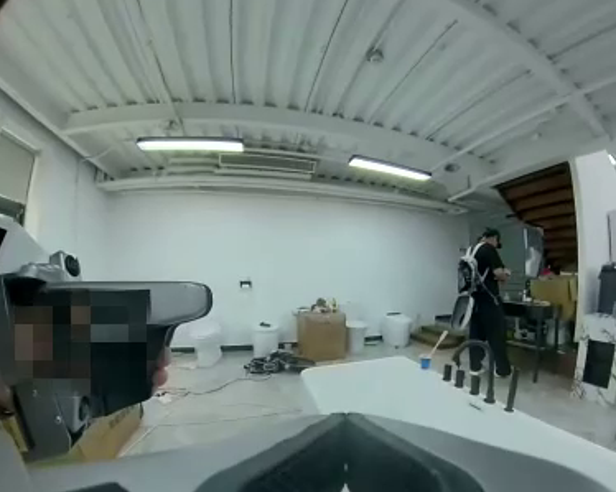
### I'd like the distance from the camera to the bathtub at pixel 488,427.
Approx. 67 cm.

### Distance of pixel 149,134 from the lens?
Approx. 274 cm.

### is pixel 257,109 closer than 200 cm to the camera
No.

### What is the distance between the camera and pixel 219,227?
Approx. 380 cm.

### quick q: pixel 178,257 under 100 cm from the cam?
No.

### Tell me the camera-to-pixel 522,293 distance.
Approx. 240 cm.

